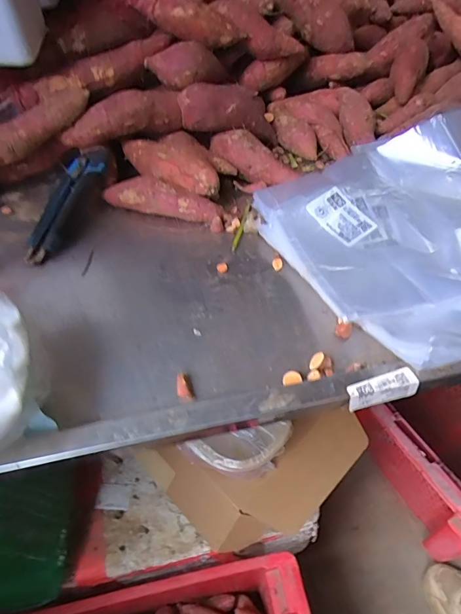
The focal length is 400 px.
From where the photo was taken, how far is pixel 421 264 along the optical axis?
0.35 metres

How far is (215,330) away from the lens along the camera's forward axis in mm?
331

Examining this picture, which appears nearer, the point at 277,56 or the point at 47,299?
the point at 47,299

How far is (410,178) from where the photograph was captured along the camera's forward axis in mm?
428

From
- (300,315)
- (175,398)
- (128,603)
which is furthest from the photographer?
(128,603)

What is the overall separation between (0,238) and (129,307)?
0.655 ft

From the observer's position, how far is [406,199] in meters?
0.40

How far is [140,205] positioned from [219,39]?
0.23 meters

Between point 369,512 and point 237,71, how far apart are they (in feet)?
3.17

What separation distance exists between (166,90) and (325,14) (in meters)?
0.25

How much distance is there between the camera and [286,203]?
0.39 m

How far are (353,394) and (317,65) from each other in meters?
0.51

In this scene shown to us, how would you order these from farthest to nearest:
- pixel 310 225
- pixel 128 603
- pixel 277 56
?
pixel 128 603 → pixel 277 56 → pixel 310 225

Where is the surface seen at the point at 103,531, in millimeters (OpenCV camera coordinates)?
(-205, 362, 647)

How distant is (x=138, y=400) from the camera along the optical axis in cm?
29.5

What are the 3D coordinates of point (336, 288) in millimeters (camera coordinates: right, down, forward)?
(85, -15, 321)

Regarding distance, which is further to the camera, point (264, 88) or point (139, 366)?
point (264, 88)

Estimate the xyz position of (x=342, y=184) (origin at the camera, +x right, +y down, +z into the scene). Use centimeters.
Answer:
(11.2, -12.2, 40.1)

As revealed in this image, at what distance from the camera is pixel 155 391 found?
299 millimetres

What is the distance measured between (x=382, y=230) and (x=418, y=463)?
20.73 inches

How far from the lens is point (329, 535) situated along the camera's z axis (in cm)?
91.0

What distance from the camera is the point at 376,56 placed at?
0.57 m

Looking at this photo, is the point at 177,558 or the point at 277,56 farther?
the point at 177,558
